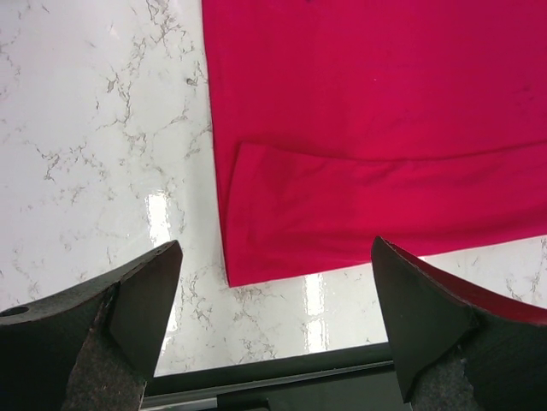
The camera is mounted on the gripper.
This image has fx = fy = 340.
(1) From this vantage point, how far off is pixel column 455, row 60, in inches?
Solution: Looks like 15 in.
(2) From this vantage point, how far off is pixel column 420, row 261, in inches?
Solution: Looks like 5 in.
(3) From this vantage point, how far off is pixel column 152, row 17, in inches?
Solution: Looks like 12 in.
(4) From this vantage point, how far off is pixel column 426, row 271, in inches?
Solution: Looks like 4 in.
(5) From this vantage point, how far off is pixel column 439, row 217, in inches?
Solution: Looks like 14 in.
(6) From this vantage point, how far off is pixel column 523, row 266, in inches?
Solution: Looks like 16 in.
